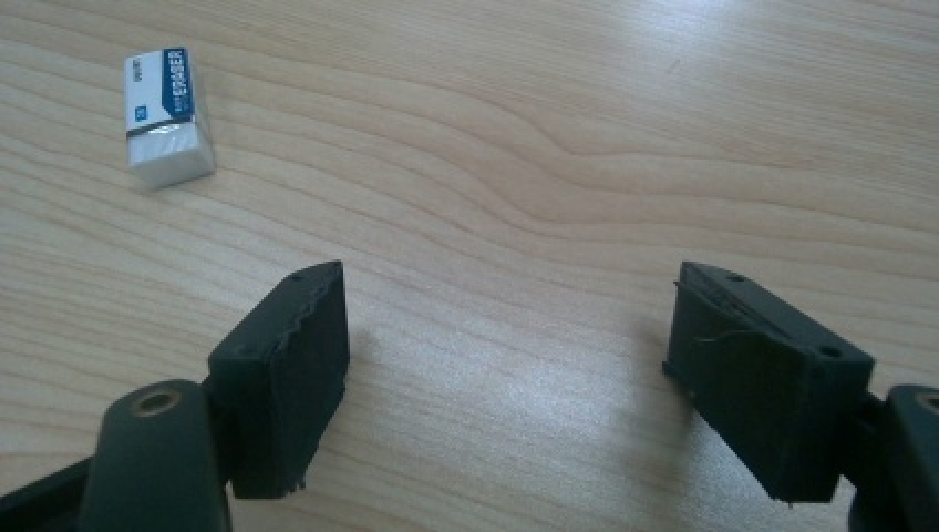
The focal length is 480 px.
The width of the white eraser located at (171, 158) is 2 centimetres.
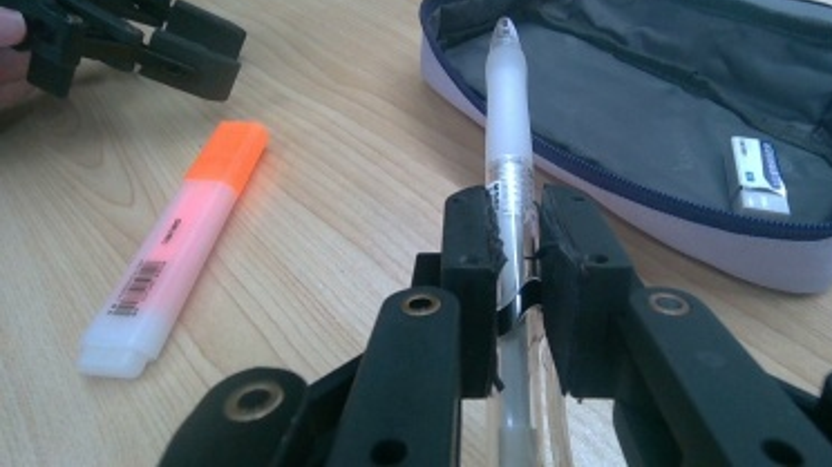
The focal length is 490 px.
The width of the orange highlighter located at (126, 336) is 2 centimetres.
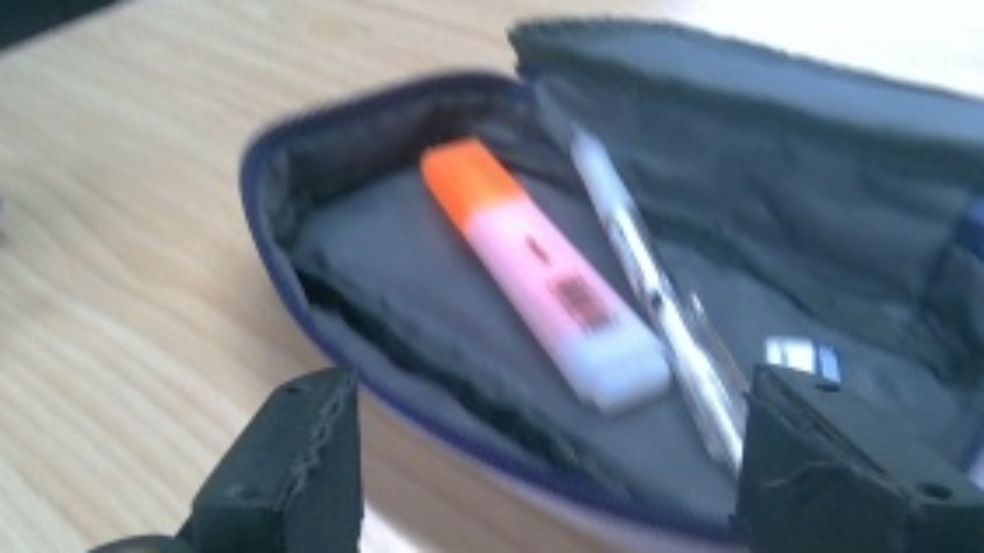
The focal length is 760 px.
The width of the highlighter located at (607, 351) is 2 centimetres.
